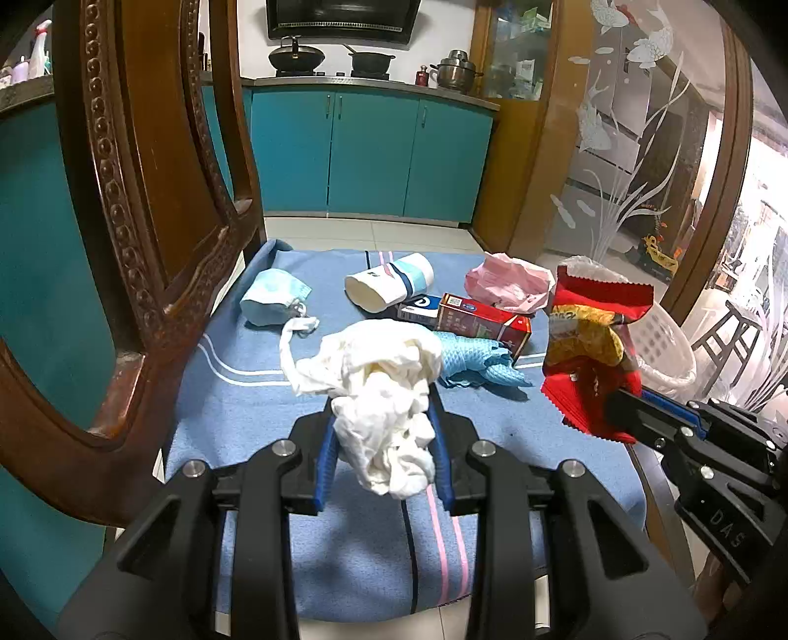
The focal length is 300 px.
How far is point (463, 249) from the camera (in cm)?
153.4
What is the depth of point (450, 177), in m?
1.522
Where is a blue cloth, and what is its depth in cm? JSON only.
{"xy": [472, 361], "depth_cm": 25.7}
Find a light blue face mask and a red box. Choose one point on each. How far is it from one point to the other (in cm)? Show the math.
Light blue face mask: at (275, 299), depth ~ 28.6 cm
Red box: at (463, 316), depth ~ 27.5 cm
Offset in the image plane ~ 18.2 cm
Depth offset = 28.6 - 27.5 = 1.1 cm
Straight-line distance = sqrt(offset in the image plane**2 + depth offset**2) = sqrt(18.2**2 + 1.1**2) = 18.2 cm
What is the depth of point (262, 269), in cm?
36.7
